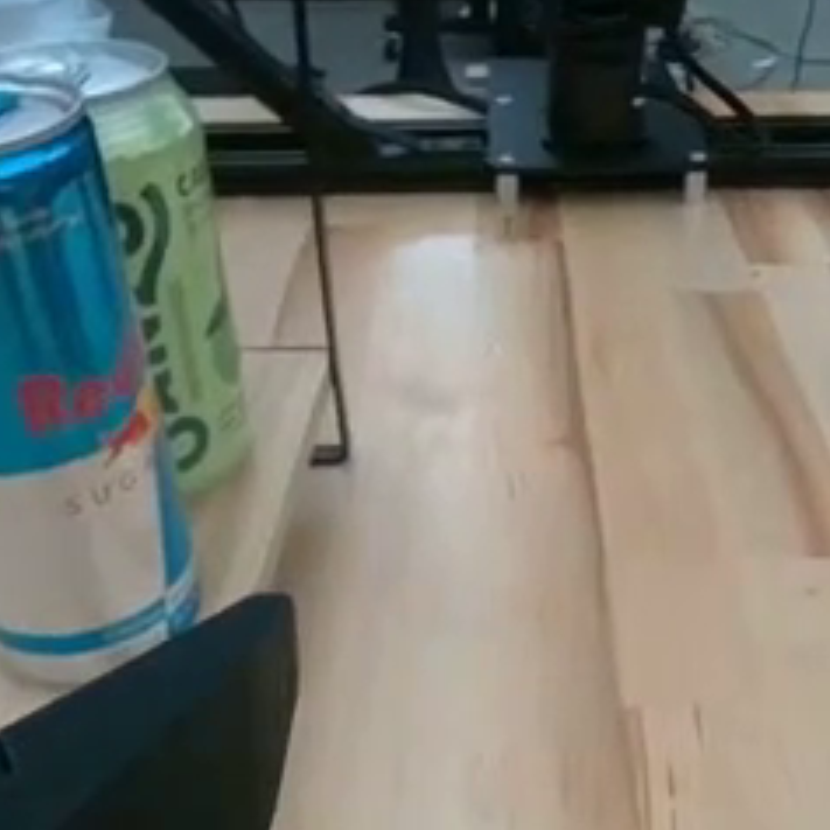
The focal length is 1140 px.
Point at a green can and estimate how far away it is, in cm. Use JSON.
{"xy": [117, 68], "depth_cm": 28.5}
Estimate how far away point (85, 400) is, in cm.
23.7
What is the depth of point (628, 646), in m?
0.351
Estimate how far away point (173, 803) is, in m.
0.080
